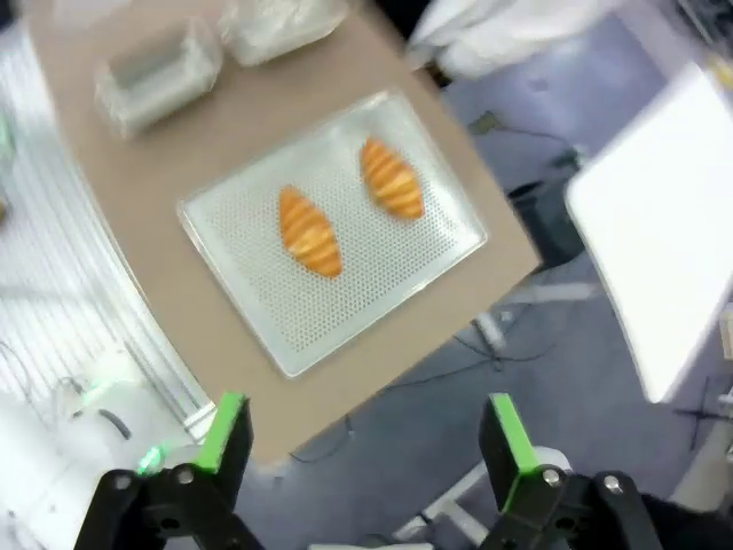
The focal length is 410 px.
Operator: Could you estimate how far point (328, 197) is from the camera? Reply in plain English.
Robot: The camera is separated from point (328, 197) by 0.63 m.
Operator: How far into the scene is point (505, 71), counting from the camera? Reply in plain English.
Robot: The depth at point (505, 71) is 1.85 m.
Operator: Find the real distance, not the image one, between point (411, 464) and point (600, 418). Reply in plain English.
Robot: The actual distance between point (411, 464) and point (600, 418) is close to 1.09 m.
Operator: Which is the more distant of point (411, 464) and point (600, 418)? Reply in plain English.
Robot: Comparing point (411, 464) with point (600, 418), the object at greater depth is point (600, 418).
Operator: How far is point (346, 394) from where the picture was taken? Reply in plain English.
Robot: The depth at point (346, 394) is 0.62 m.
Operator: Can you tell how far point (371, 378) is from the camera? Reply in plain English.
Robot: Point (371, 378) is at a depth of 0.63 m.
